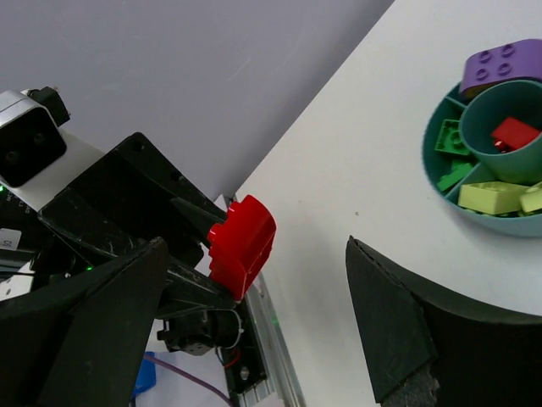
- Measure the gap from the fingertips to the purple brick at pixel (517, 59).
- 25.5 centimeters.
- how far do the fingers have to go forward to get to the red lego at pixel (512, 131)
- 13.7 centimeters.
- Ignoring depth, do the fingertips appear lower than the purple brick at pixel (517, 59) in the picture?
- Yes.
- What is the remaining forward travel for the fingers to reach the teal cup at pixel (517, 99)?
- 15.2 centimeters.
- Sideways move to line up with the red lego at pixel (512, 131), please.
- 20.2 centimeters right.
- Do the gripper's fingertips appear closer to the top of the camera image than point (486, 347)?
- Yes.
